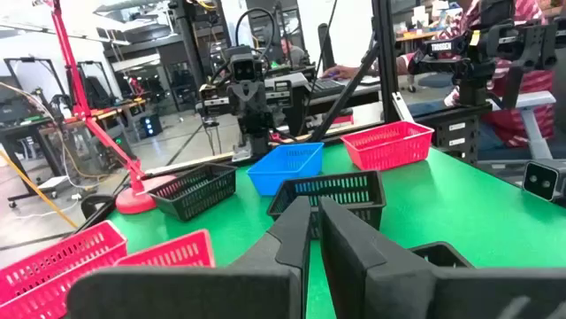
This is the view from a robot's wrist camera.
- Depth to the spot at (x=547, y=58), please. Use centimetres.
- 59 cm
- What's the camera's distance to the spot at (x=432, y=24)? Use centimetres.
- 480 cm
- I want to know how far the spot at (x=46, y=132) is from the camera. Use centimetres.
- 425 cm
- Distance of the spot at (x=94, y=89) from camera < 1000 cm? (yes/no)
- yes
- What's the z-distance of the spot at (x=375, y=34) from the camera? Use centimetres.
- 71 cm
- how far between the spot at (x=432, y=24) and the spot at (x=94, y=89)
Use centimetres.
- 574 cm
- For this image, determine the depth of the spot at (x=395, y=298). Use centimetres.
- 5 cm
